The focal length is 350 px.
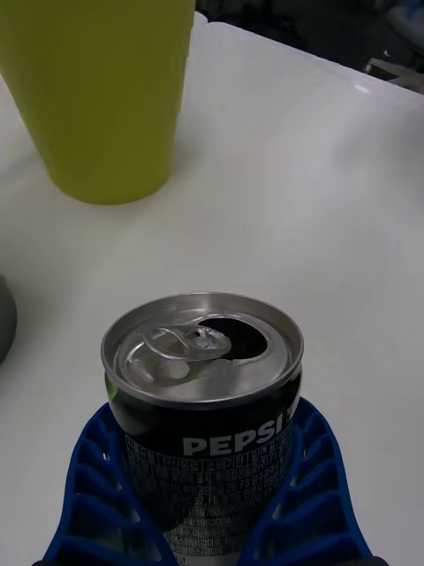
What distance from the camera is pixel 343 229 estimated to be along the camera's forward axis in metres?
0.441

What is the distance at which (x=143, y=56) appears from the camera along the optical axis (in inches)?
10.84

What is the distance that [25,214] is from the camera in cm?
38.9

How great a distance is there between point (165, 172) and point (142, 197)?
0.043m

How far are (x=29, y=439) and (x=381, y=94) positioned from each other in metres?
0.764

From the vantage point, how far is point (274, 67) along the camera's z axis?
64.8 cm

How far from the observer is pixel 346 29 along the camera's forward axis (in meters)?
2.337

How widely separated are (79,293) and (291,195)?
0.961ft

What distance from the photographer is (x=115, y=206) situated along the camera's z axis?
412 millimetres

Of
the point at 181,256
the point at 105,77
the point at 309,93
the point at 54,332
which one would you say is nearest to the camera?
the point at 105,77

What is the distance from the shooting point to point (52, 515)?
247 millimetres

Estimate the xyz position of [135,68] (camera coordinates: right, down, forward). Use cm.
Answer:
(-6.1, -17.7, 28.1)

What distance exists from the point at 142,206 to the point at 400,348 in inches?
12.91

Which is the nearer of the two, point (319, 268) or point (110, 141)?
point (110, 141)

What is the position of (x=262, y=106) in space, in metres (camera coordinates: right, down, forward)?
(0.086, -0.294, 0.570)

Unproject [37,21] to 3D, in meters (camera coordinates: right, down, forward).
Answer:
(-0.119, -0.181, 0.237)

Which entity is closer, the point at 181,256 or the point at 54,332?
the point at 54,332

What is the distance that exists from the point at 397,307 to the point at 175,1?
0.359m

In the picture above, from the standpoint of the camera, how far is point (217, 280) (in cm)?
37.3

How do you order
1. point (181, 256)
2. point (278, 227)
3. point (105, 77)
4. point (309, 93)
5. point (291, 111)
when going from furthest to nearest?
point (309, 93) > point (291, 111) > point (278, 227) > point (181, 256) > point (105, 77)

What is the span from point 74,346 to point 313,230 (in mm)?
304

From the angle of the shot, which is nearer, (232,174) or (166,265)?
(166,265)

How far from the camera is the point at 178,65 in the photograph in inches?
12.32
